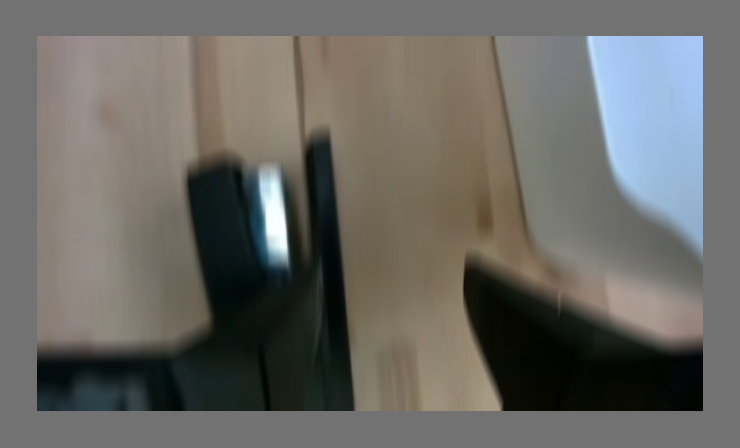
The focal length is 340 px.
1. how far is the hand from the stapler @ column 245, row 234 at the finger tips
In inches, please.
2.3
